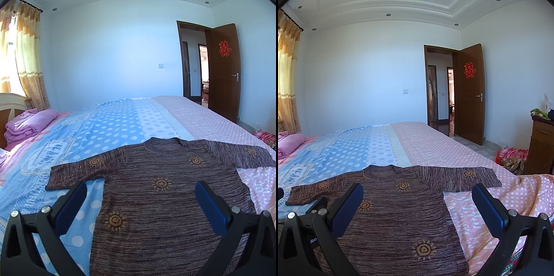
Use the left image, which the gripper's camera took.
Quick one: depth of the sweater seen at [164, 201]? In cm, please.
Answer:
~28.7 centimetres
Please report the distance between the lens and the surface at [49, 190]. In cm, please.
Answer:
~34.0 centimetres
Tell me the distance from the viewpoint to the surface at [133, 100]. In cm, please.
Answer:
~139.3 centimetres
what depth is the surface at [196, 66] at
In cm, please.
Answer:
~359.3 centimetres
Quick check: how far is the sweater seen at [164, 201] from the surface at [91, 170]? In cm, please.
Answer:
~27.8 centimetres
